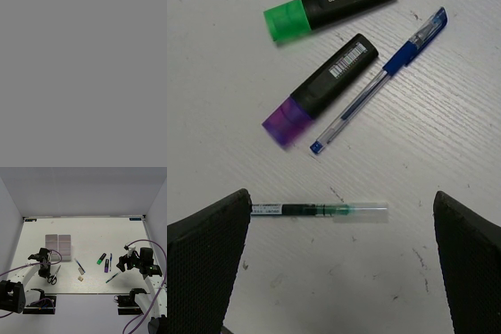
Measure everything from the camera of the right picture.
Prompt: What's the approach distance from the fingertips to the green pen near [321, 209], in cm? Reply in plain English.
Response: I'd say 6.1 centimetres.

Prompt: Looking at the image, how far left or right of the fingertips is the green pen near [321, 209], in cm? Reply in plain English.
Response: Looks like 2.1 centimetres left.

